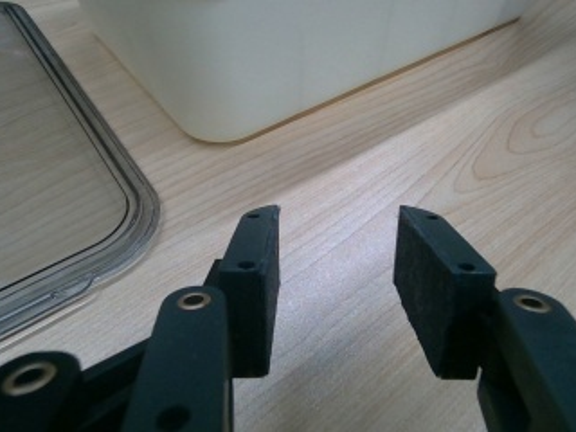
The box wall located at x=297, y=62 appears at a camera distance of 18.1 cm.
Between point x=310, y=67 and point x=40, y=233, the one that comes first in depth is point x=40, y=233.
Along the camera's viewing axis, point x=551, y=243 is 15.3 cm out.
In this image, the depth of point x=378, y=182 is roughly 17.7 cm.
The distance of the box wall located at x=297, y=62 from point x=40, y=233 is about 13.2 cm.
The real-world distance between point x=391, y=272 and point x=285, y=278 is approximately 4.0 cm.
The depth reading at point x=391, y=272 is 14.6 cm.
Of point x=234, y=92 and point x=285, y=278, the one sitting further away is point x=234, y=92.
